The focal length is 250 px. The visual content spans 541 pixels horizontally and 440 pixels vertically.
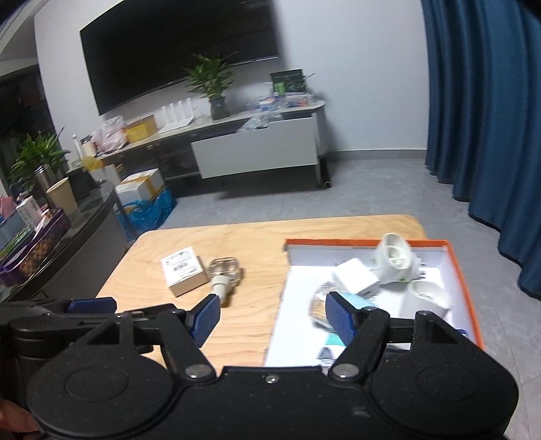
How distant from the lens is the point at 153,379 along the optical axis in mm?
49

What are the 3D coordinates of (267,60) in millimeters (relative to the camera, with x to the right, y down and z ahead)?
(-26, -1051, 1233)

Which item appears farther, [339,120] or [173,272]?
[339,120]

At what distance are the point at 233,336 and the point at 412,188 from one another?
127.7 cm

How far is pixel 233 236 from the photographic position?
0.458 m

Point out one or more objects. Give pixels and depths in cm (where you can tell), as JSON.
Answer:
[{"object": "white cube charger", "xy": [355, 279], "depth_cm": 29.0}, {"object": "dark glass-topped counter", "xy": [85, 217]}, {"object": "white cap", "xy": [224, 280], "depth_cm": 33.6}, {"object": "small white-and-tan box", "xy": [184, 271], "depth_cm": 36.2}, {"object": "orange-rimmed white tray", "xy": [365, 242], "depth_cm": 31.4}]

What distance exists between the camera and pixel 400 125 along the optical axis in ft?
4.467

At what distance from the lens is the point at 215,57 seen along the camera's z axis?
1109 mm

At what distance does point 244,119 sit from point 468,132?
1099 mm

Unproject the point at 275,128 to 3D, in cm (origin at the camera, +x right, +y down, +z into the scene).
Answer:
(1.5, -48.9, 105.2)

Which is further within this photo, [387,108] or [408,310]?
[387,108]

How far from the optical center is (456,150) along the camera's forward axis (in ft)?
3.384

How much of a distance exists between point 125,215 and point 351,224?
741 millimetres

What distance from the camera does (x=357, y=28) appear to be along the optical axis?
1.010 meters

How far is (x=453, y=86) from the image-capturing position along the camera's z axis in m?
0.843

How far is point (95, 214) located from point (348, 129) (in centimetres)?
146.1

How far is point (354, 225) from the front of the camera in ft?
1.376

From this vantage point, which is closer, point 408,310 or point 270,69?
point 408,310
